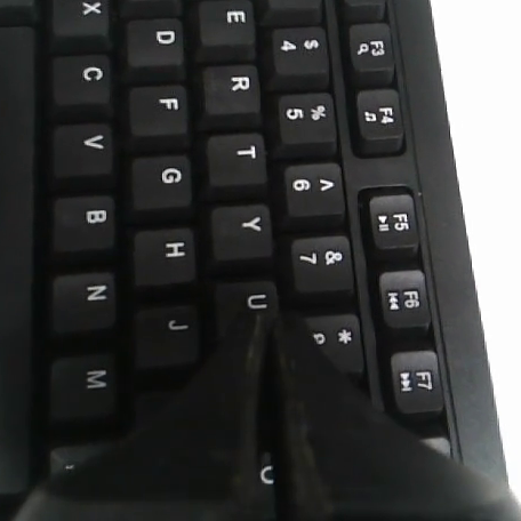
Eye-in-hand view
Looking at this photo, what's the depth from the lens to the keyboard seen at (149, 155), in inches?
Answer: 5.7 inches
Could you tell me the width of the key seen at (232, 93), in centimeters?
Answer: 1.5 centimeters
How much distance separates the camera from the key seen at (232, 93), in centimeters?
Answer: 14.7 centimeters
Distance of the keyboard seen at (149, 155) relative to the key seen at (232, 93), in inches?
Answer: 1.1 inches
